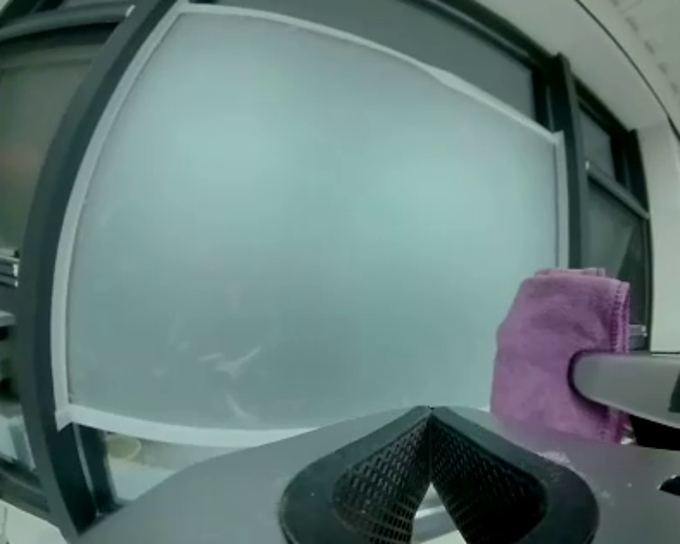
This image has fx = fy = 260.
(1) Calculate the distance from the spot at pixel 244,370 to the spot at pixel 556,363. Answer in mm. A rough figure will do.
Solution: About 677 mm
(2) Checking: how far is the spot at pixel 556,363 from my camera right now? Answer in mm. A rough figure will do.
Solution: About 107 mm
(3) Give me the depth of the spot at pixel 501,80. Answer in mm. A rough figure will do.
Solution: About 949 mm
(4) Looking at this photo, what's the depth of the spot at pixel 292,71? Answer in mm. A rough figure will do.
Solution: About 714 mm
(5) Compute the depth of the spot at pixel 283,170 in camera coordinates. Answer in mm. A rough figure will do.
Solution: About 694 mm
(6) Please determine how far apart the spot at pixel 314,344 and the spot at pixel 501,80 are. Answer in mm. A rough figure will do.
Solution: About 1428 mm
